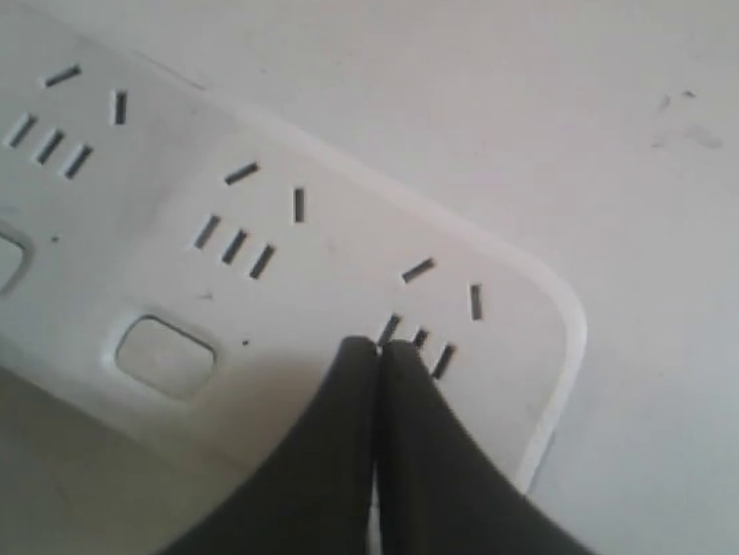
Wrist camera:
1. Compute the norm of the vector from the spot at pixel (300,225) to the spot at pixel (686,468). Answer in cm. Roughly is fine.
10 cm
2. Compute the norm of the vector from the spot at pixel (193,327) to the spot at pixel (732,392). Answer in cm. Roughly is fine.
12 cm
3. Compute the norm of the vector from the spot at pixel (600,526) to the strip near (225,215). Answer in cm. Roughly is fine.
10 cm
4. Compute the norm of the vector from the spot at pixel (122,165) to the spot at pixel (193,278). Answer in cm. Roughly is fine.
3 cm
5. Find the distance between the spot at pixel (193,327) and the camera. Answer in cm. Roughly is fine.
13 cm
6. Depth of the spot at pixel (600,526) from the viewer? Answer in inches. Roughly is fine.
5 in
